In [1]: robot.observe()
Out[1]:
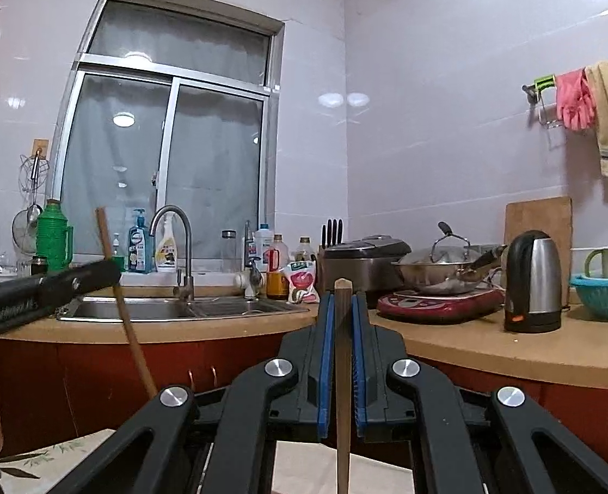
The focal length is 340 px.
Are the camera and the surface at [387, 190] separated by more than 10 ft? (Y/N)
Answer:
N
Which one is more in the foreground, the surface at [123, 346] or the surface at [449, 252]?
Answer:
surface at [123, 346]
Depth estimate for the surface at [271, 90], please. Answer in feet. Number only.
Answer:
5.7
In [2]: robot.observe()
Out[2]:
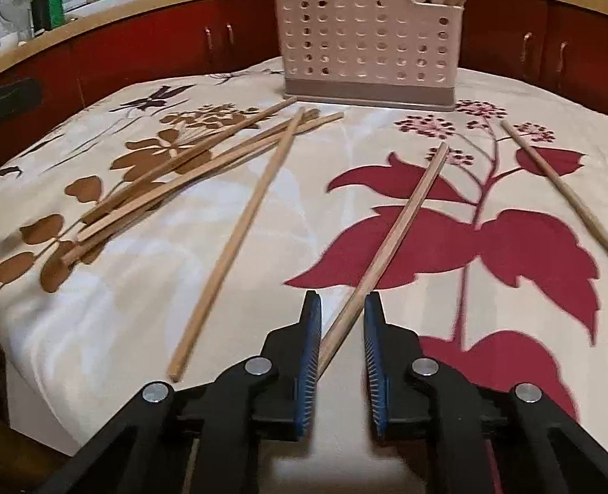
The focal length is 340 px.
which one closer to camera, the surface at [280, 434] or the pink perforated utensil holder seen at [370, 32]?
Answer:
surface at [280, 434]
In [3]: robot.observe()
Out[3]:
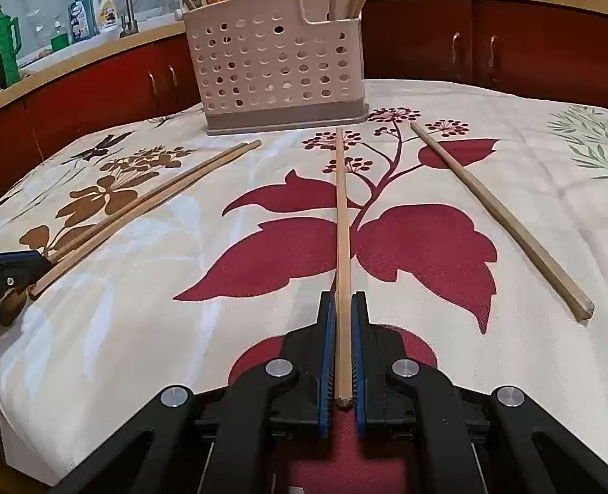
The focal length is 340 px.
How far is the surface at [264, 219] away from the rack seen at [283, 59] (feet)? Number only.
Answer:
0.6
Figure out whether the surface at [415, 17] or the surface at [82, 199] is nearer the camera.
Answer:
surface at [82, 199]
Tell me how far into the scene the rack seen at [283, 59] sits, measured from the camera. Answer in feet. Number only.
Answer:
1.0
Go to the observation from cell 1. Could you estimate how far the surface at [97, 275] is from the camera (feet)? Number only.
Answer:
0.6
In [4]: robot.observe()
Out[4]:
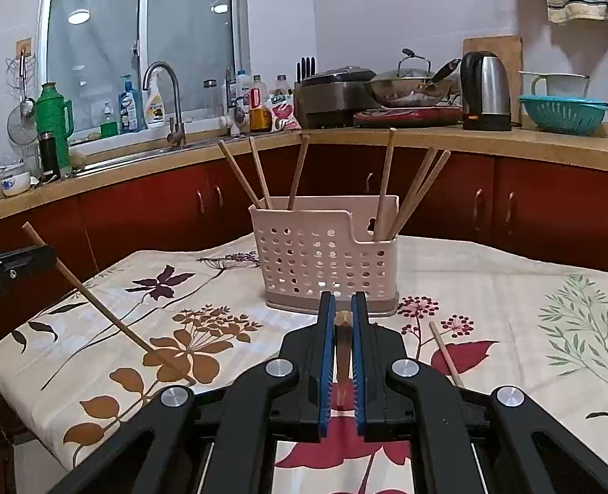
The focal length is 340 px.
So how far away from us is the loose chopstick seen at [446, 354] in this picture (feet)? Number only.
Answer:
1.1
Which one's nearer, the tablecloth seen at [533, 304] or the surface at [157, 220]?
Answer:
tablecloth seen at [533, 304]
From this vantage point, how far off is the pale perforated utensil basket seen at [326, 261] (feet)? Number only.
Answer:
1.4
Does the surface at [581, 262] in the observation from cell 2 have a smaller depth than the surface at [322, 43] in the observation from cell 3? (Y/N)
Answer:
Y
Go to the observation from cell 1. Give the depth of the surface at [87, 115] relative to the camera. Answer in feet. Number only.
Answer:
4.4
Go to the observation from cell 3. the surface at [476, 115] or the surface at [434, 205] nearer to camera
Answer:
surface at [434, 205]
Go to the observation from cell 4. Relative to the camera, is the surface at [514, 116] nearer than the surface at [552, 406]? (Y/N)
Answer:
N
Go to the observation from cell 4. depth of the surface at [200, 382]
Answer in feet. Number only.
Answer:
1.1
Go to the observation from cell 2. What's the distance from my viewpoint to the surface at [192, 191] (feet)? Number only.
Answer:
0.7
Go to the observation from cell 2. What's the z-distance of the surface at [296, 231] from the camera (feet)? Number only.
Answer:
0.6
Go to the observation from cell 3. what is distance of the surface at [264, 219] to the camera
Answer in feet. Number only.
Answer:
0.7
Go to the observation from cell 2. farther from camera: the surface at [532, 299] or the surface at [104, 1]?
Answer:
surface at [104, 1]
